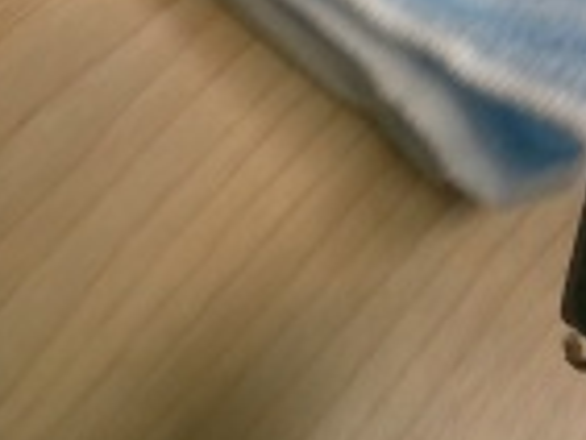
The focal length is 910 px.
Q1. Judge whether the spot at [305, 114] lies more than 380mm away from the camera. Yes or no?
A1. No.

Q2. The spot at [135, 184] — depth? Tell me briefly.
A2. Roughly 143mm from the viewpoint.

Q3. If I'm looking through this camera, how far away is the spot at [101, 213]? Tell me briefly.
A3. 140mm or so.

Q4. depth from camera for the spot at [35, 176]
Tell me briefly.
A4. The spot at [35, 176] sits about 139mm away.

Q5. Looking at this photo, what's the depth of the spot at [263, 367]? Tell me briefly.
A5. Looks like 140mm.

